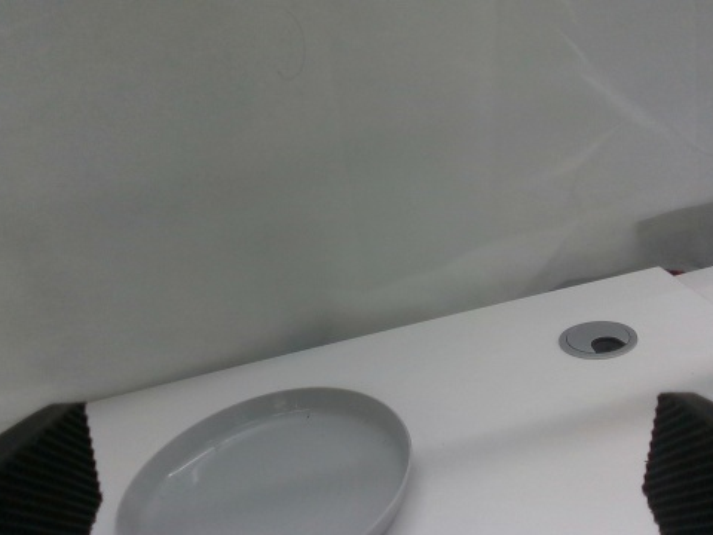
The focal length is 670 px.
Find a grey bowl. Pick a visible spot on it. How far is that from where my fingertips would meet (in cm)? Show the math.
Where the fingertips would meet: at (386, 445), depth ≈ 11.9 cm
Grey bowl: at (269, 461), depth ≈ 46.1 cm
Ahead = object depth - fingertip depth = 46.1 - 11.9 = 34.2 cm
Right of the fingertips ≈ -6.1 cm
Down from the fingertips ≈ 10.2 cm
Distance = √(ahead² + right² + down²) = √(34.2² + (-6.1)² + 10.2²) = 36.2 cm
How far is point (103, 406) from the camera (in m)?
0.611
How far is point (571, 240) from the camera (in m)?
0.652
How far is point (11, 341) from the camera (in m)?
0.601
